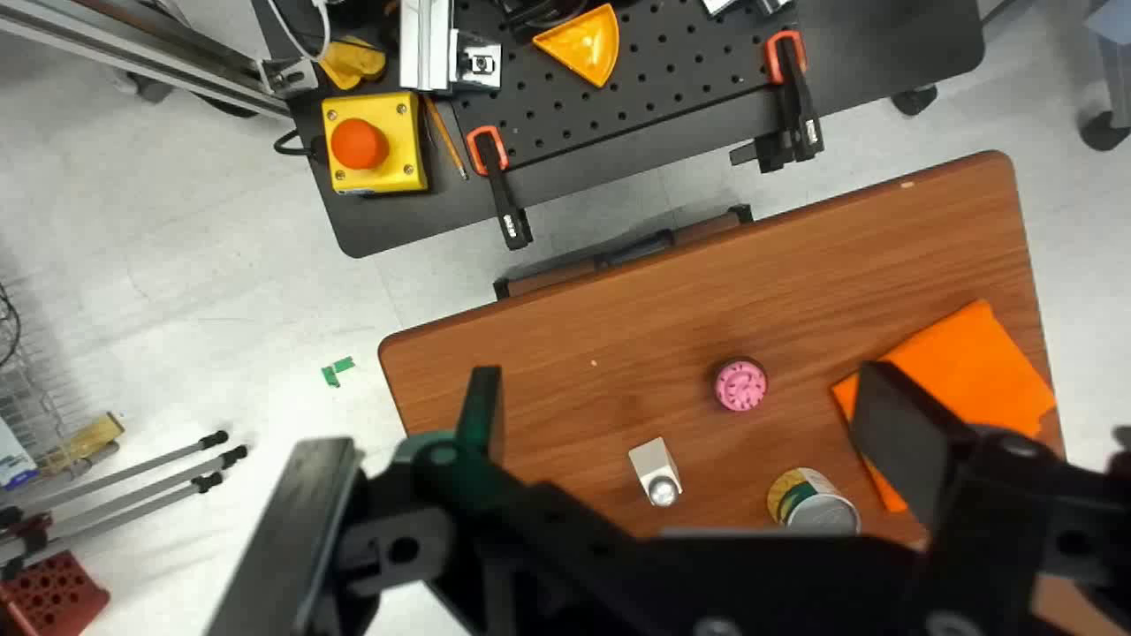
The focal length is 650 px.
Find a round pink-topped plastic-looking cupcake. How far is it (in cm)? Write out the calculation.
Location: (741, 385)
Opposite edges: (713, 386), (767, 386)
Apparent span = 767 - 713 = 54 px
Physical span ≈ 4.8 cm
Distance from the camera = focal length * physical span / apparent span = 650 * 4.8 / 54 = 57.8 cm
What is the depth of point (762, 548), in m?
0.094
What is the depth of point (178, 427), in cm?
138.7
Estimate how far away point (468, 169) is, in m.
0.593
